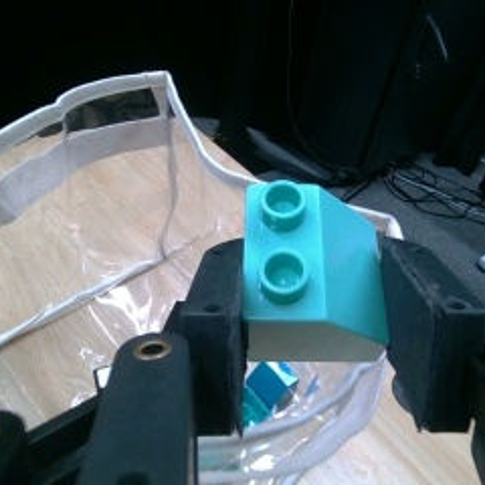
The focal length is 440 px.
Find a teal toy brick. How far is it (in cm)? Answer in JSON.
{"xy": [312, 287], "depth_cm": 8.6}
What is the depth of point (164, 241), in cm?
45.6
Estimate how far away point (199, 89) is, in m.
1.570
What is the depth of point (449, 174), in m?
2.076
